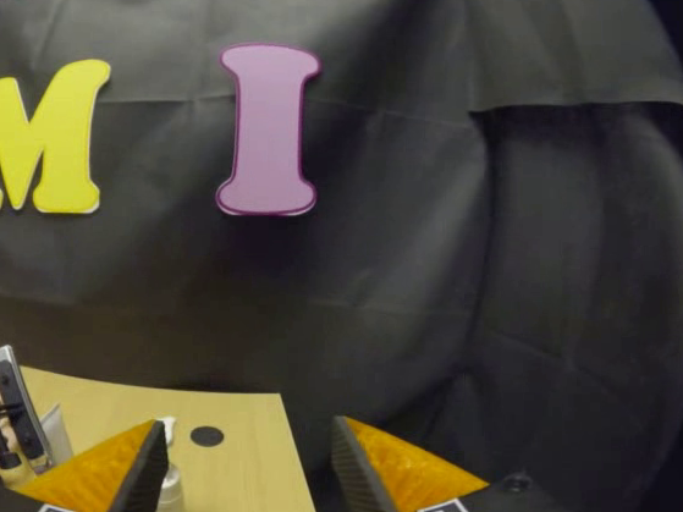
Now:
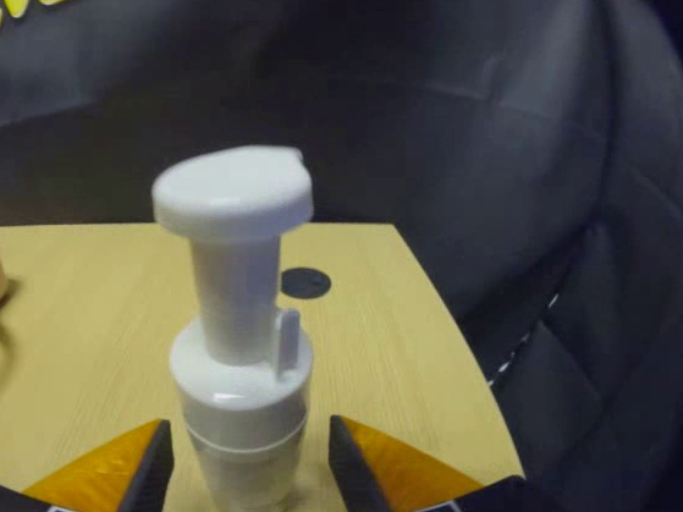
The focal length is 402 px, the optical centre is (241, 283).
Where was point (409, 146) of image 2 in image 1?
[293, 352]
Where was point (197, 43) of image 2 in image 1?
[140, 273]
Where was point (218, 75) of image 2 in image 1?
[153, 299]
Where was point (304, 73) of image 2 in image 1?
[216, 302]
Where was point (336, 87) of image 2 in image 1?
[239, 312]
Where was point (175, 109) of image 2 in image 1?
[121, 319]
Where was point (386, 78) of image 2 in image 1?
[277, 305]
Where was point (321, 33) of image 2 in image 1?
[230, 271]
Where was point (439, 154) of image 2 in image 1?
[317, 357]
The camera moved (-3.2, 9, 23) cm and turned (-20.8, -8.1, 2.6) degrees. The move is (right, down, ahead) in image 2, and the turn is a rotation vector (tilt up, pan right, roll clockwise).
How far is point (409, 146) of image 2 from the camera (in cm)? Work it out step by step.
Same point in image 1: (293, 352)
Lens distortion: too large to triangulate
Estimated depth ≈ 50.8 cm
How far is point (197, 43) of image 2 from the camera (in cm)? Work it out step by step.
Same point in image 1: (140, 273)
Lens distortion: too large to triangulate
Estimated depth ≈ 44.2 cm
